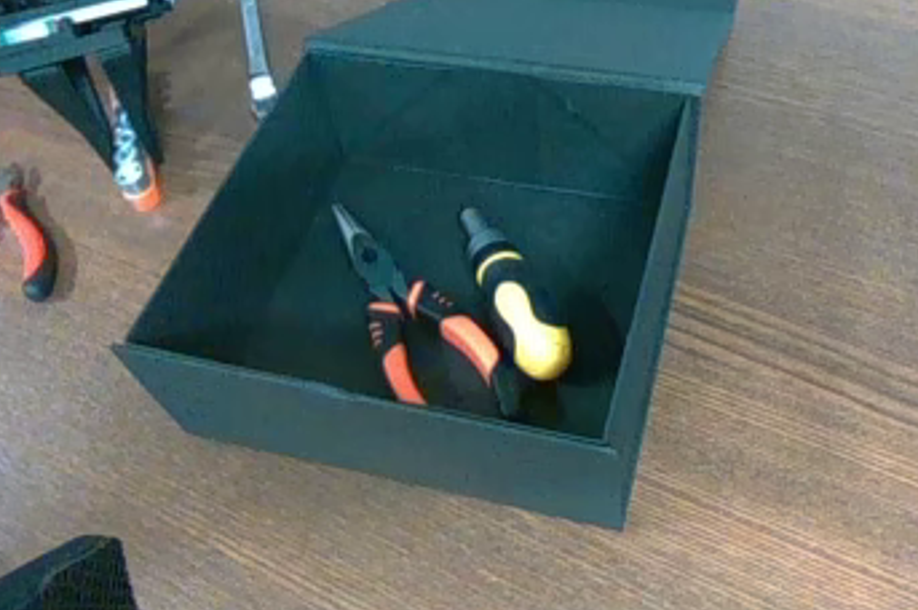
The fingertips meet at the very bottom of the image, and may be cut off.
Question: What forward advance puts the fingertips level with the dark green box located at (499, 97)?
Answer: About 0.353 m

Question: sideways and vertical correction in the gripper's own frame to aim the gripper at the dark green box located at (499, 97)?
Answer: Left by 0.027 m, then down by 0.031 m

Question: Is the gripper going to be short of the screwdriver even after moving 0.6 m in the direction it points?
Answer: No

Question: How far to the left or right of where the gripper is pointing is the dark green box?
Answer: Left by 0.027 m

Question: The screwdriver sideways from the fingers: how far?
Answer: Left by 0.010 m

